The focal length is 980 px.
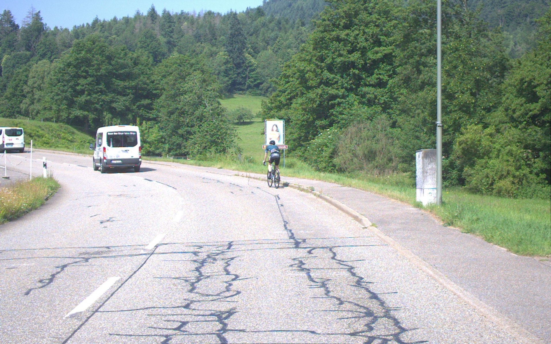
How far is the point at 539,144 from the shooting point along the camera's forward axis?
206 feet

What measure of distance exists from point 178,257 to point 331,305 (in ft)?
15.9

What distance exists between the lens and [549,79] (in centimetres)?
5789

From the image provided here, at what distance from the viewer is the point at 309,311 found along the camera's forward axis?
9044 mm

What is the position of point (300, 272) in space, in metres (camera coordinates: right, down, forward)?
(0.32, 1.25, 11.86)

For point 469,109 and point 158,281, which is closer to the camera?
point 158,281

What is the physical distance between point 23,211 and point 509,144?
45.5 meters

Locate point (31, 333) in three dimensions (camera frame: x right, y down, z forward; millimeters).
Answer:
(-2028, 1377, 8253)

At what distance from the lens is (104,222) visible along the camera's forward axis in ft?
67.8

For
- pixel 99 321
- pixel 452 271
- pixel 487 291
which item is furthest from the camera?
pixel 452 271

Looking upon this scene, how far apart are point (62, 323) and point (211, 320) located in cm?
132

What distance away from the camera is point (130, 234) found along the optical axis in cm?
1774

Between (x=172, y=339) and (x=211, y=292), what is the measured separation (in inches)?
93.4

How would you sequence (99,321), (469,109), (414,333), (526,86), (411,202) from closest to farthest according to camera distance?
(414,333), (99,321), (411,202), (526,86), (469,109)

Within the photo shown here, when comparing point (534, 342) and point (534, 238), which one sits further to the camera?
point (534, 238)

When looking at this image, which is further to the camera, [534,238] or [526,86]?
[526,86]

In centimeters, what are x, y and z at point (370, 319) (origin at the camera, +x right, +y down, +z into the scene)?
(84, 131, 854)

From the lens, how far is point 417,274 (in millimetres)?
11302

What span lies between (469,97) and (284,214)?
1999 inches

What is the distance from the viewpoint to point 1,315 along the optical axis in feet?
30.6

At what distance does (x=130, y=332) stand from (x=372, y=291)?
9.91ft

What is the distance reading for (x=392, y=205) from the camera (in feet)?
70.1

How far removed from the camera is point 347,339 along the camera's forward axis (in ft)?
25.0
